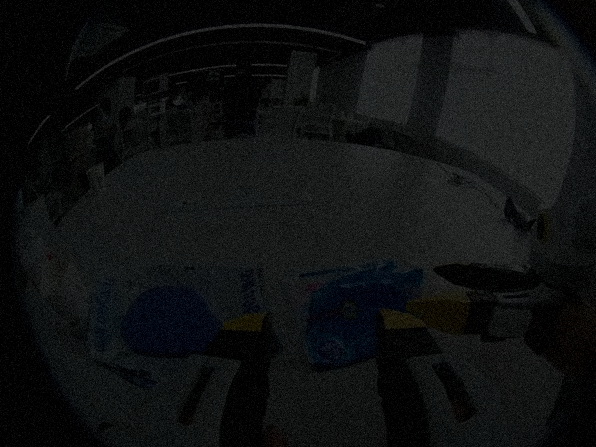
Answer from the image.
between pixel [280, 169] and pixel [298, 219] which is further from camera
pixel [280, 169]
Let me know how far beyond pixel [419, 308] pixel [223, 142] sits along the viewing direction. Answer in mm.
555
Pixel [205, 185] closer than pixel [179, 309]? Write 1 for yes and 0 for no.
0
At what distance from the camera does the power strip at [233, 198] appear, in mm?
333
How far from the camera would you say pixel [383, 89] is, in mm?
2737
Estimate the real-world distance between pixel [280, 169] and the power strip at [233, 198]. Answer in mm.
185
